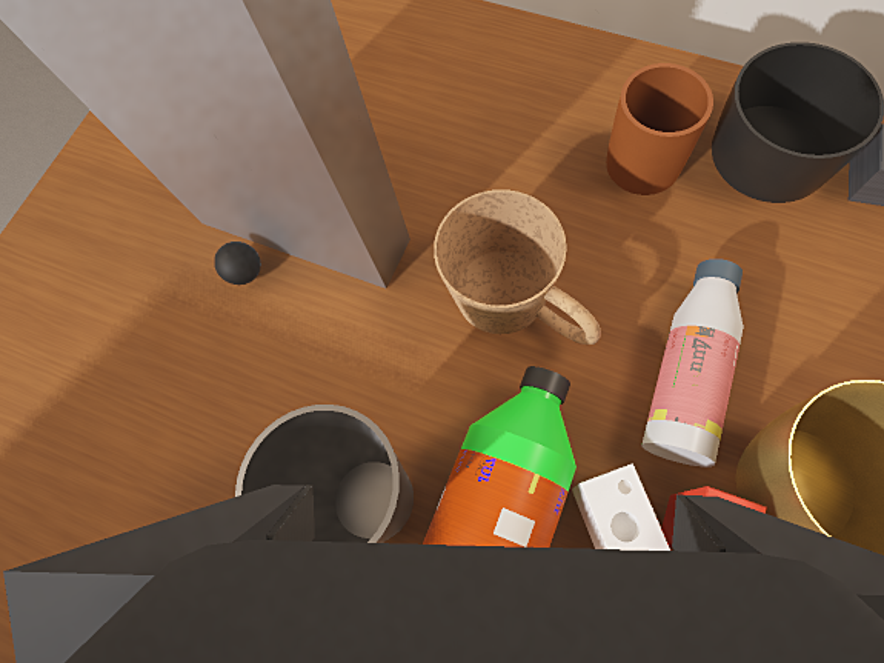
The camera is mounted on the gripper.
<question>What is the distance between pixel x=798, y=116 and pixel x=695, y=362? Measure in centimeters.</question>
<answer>25.3 centimetres</answer>
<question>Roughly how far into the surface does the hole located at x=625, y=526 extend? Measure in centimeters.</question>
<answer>0.8 centimetres</answer>
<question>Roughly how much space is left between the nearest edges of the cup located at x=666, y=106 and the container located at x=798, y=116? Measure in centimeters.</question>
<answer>2.0 centimetres</answer>
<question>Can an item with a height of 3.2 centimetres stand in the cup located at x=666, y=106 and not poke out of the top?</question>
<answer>Yep</answer>
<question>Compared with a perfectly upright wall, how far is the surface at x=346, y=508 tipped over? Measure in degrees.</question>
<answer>90°</answer>
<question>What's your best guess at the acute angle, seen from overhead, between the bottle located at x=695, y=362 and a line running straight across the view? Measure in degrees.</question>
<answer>70°</answer>
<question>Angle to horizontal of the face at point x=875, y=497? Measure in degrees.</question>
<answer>80°</answer>
